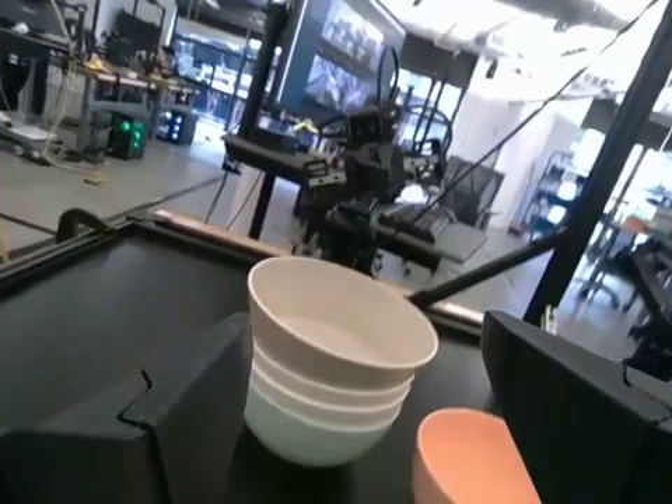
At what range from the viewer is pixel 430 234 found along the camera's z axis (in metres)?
1.171

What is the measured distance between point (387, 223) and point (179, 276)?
0.623 metres

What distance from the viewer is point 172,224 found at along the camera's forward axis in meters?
0.834

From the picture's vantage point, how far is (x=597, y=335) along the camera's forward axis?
141.35 inches

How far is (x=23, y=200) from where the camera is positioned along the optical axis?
9.796 ft

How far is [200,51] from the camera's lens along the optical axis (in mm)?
5263

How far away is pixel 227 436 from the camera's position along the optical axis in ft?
0.286

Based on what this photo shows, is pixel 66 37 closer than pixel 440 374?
No

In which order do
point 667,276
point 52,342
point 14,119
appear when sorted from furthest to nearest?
point 14,119, point 667,276, point 52,342

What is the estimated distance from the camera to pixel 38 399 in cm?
37.2

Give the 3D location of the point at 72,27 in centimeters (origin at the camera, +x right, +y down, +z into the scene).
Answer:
(-228.5, -194.6, 386.0)

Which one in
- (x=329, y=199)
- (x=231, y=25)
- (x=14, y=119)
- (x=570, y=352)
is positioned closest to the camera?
(x=570, y=352)

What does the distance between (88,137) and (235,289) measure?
446.1cm

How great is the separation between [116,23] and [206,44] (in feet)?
3.245

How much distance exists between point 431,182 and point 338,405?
1.224 ft

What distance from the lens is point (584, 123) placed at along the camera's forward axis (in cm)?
457.1

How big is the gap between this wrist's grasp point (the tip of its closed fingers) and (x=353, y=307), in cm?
34.8

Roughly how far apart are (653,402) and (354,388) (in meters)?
0.277

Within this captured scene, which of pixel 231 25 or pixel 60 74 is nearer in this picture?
pixel 60 74

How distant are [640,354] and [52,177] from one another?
403.0 centimetres

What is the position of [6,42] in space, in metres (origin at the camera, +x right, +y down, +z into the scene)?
(-2.605, -1.654, 3.510)

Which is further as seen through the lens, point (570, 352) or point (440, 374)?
point (440, 374)

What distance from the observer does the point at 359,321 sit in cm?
45.1

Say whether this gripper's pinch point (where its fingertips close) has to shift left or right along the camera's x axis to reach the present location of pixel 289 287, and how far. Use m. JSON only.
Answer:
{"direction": "left", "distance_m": 0.054}

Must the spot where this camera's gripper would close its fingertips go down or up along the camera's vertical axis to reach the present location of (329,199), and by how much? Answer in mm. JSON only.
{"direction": "up", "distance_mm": 89}

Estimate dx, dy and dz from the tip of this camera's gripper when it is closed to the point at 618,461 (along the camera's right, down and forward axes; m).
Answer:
(0.032, 0.010, -0.045)

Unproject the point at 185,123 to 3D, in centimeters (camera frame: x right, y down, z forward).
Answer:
(-186.9, -158.9, 559.1)
